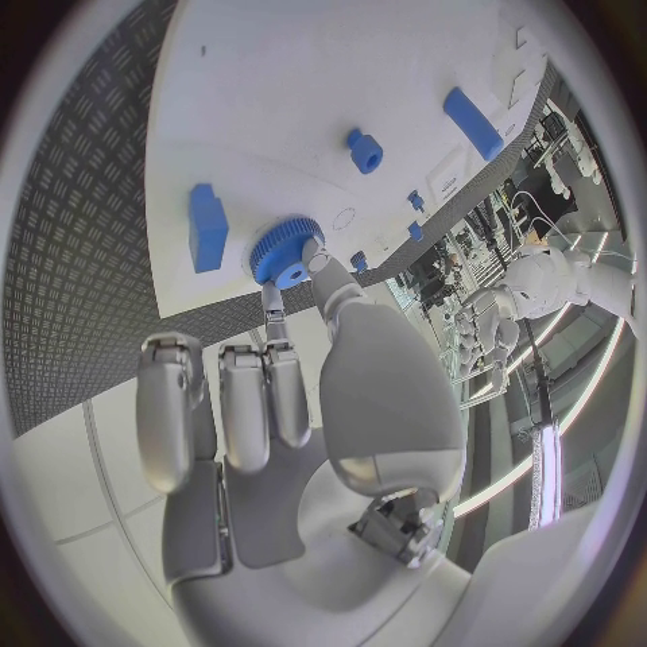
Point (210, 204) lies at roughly 62 mm from the camera.
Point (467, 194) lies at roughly 294 mm from the camera.
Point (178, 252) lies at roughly 84 mm from the camera.
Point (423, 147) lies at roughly 109 mm from the camera.
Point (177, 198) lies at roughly 60 mm from the camera.
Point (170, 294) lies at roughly 105 mm from the camera.
